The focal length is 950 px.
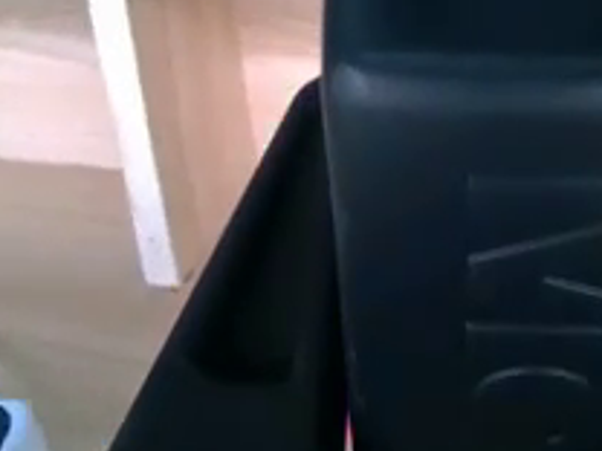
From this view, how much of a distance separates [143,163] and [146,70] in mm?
43

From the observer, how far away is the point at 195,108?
0.462m

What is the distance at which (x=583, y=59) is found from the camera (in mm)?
60

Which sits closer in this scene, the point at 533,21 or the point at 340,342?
the point at 533,21

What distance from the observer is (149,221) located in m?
0.461

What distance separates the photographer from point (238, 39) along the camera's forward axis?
0.487 metres

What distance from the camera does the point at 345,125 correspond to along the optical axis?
65 millimetres

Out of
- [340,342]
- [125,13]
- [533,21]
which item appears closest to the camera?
[533,21]

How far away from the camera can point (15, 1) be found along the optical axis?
538mm

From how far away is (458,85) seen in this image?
0.061m

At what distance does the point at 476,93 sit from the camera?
0.061 meters

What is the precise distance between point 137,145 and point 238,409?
37.4 centimetres

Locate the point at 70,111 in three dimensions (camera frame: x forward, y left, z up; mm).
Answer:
(568, 128, 66)

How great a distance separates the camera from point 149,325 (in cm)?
45.6

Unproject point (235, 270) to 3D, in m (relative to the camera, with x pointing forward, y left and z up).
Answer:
(0.092, 0.006, -0.004)

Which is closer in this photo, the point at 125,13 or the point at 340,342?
the point at 340,342

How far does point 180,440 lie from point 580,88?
40 millimetres

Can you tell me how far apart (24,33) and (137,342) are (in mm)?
202

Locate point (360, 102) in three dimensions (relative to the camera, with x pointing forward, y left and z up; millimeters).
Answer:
(63, -4, 8)

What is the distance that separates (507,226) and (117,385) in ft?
1.227

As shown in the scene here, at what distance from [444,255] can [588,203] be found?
0.037 feet

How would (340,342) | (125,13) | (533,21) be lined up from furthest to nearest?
(125,13), (340,342), (533,21)
